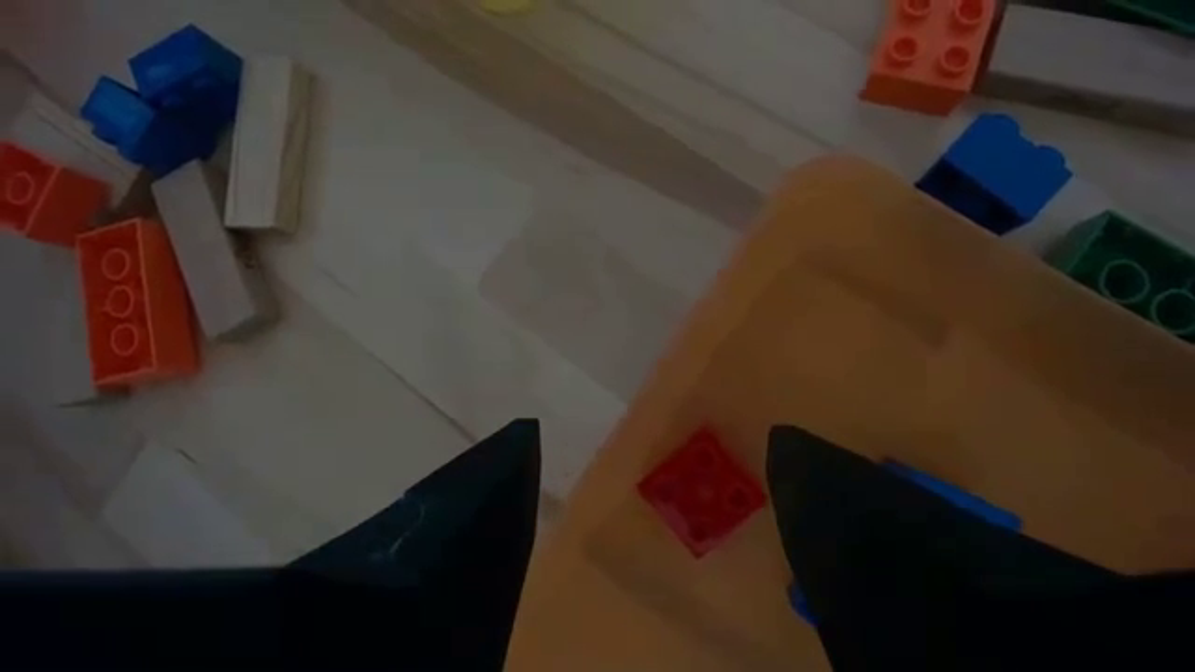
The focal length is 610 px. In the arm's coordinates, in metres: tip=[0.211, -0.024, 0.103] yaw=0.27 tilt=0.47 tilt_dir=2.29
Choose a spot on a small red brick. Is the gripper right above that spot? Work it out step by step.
Small red brick: at (701, 490)
Spot straight below the gripper: (703, 410)
Gap right in the image ≈ 0.000 m
Gap up in the image ≈ -0.025 m
Image right, in the arm's axes = (cos(yaw), sin(yaw)) = (cos(0.27), sin(0.27)) = (0.964, 0.267)
Image up, in the arm's axes = (-sin(yaw), cos(yaw)) = (-0.267, 0.964)
Move = gap right × image right + gap up × image up = 0.000 × (0.964, 0.267) + (-0.025) × (-0.267, 0.964) = (0.007, -0.024) m
New position = tip + move = (0.211, -0.024) + (0.007, -0.024) = (0.218, -0.048) m
Distance to move = √(0.007² + (-0.024)²) = 0.025 m
Lined up (within 0.02 m)? 0.025 ≥ 0.02, so no
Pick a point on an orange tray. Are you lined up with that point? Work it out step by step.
Orange tray: at (934, 336)
Spot straight below the gripper: (703, 410)
Gap right in the image ≈ 0.080 m
Gap up in the image ≈ 0.027 m
Image right, in the arm's axes = (cos(yaw), sin(yaw)) = (cos(0.27), sin(0.27)) = (0.964, 0.267)
Image up, in the arm's axes = (-sin(yaw), cos(yaw)) = (-0.267, 0.964)
Move = gap right × image right + gap up × image up = 0.080 × (0.964, 0.267) + 0.027 × (-0.267, 0.964) = (0.070, 0.047) m
New position = tip + move = (0.211, -0.024) + (0.070, 0.047) = (0.281, 0.023) m
Distance to move = √(0.070² + 0.047²) = 0.084 m
Lined up (within 0.02 m)? 0.084 ≥ 0.02, so no
